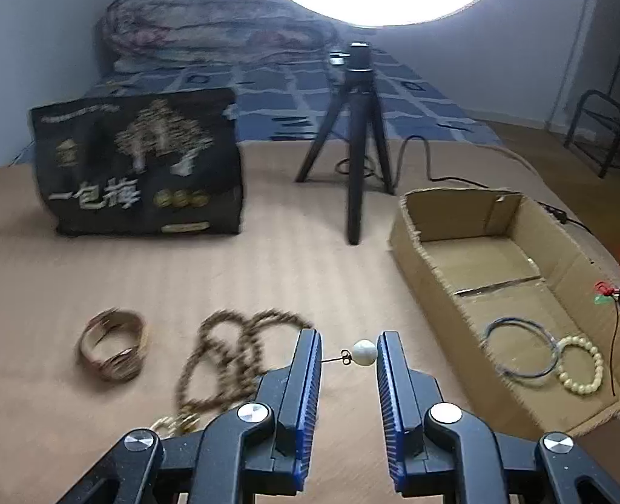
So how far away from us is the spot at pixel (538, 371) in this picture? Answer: roughly 256 millimetres
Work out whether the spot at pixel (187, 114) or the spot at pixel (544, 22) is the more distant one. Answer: the spot at pixel (544, 22)
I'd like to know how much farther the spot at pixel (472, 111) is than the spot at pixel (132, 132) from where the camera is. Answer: roughly 1385 millimetres
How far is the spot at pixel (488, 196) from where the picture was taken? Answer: roughly 366 millimetres
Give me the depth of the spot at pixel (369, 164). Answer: roughly 520 millimetres
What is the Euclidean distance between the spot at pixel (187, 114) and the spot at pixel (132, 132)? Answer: roughly 59 millimetres
